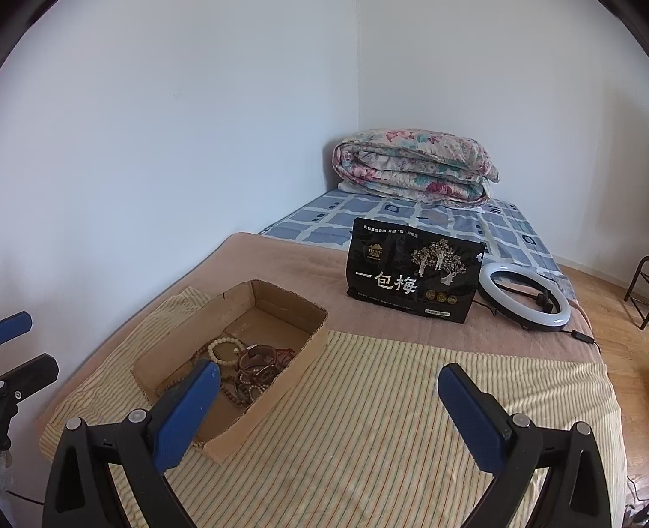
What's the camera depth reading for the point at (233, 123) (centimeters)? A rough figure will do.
About 62 cm
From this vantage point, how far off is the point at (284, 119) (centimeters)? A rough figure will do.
About 83 cm
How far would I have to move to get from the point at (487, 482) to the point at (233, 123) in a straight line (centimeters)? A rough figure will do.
About 89 cm
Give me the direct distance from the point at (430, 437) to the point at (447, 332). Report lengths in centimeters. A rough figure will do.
About 20 cm
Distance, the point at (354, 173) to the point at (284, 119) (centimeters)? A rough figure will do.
About 42 cm
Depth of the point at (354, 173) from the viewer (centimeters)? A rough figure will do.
About 113 cm
